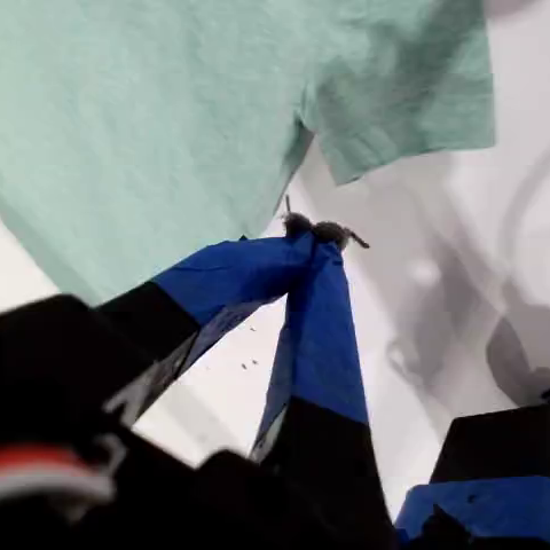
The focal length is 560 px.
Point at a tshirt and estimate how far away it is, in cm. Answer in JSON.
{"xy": [143, 157], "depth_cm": 31.2}
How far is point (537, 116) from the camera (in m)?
0.22
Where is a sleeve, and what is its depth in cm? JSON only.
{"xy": [403, 86], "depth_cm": 23.1}
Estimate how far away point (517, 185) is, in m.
0.23
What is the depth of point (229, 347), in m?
0.33
